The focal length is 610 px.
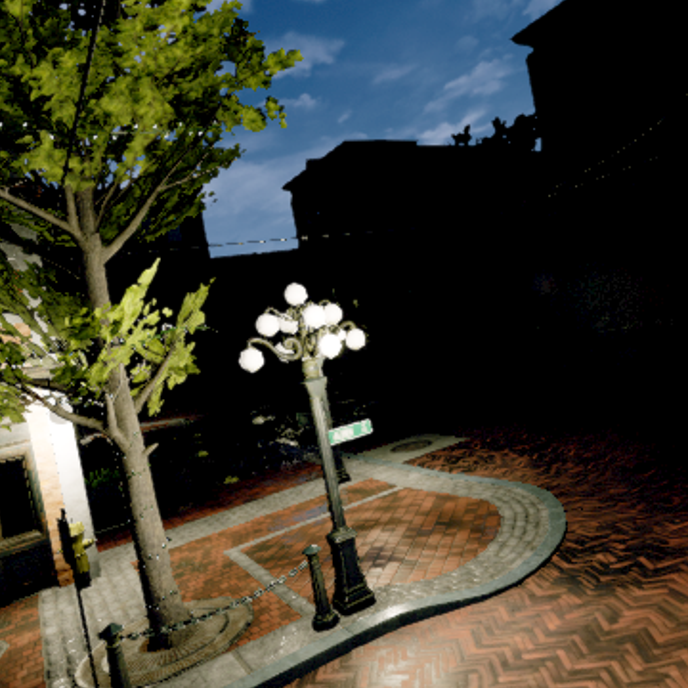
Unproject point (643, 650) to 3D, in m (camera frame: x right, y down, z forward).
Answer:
(2.65, 2.70, 5.16)

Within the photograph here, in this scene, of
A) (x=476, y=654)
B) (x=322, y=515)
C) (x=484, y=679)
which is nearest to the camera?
(x=484, y=679)

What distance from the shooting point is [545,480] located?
10.4 m

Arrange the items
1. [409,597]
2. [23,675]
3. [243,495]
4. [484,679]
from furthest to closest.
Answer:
[243,495], [23,675], [409,597], [484,679]

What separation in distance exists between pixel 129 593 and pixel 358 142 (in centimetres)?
3535

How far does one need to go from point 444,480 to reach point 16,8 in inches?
360

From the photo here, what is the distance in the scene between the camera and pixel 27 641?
8560 millimetres

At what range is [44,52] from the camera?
5.43 metres

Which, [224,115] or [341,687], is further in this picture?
[224,115]

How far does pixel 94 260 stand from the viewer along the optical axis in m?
7.35

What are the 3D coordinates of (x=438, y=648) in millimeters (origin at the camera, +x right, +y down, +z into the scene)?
(970, 2978, 6059)

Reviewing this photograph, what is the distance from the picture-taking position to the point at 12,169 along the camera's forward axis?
25.7 ft

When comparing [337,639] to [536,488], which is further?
[536,488]

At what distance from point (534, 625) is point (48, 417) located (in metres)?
7.75

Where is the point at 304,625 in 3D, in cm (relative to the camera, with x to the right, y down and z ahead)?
(-36, 306, 697)

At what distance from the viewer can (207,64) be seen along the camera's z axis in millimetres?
6513

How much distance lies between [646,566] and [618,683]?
212 centimetres

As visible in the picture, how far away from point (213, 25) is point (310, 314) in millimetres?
2971

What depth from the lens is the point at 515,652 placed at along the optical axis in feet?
18.5

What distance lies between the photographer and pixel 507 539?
8.14 m

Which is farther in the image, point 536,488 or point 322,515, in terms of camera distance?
point 322,515

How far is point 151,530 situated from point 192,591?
201 centimetres

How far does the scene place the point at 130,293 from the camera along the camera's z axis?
5653 millimetres
